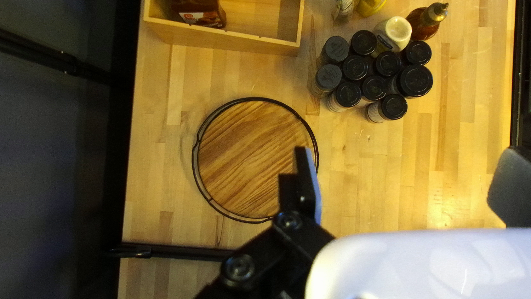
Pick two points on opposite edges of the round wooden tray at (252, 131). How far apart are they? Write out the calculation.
Physical size ≈ 24.5 cm
Edge pixels: (208, 201), (293, 109)
Size in pixels = √((293 − 208)² + (201 − 109)²) = 125 px
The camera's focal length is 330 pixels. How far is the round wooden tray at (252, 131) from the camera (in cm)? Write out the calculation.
Distance = focal length × physical size / size in pixels = 330 × 24.5 / 125 = 64.7 cm
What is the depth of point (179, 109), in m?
0.678
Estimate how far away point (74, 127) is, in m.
0.735
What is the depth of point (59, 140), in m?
0.690
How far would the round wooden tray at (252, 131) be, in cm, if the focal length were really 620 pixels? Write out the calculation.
Distance = focal length × physical size / size in pixels = 620 × 24.5 / 125 = 121.5 cm
